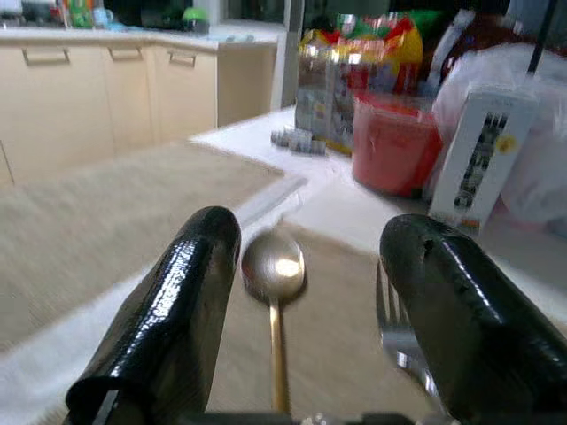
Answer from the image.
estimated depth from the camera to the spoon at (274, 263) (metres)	0.24
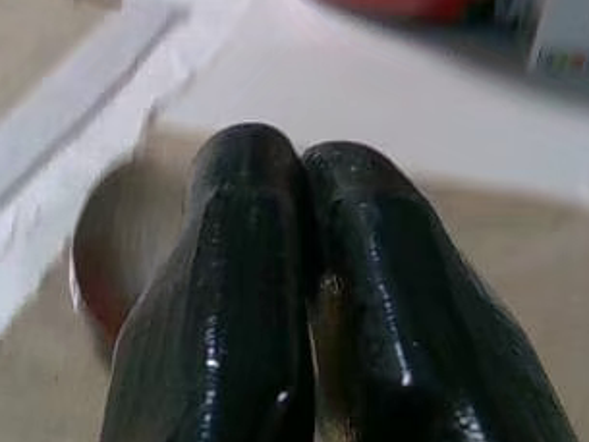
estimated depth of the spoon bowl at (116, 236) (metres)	0.17
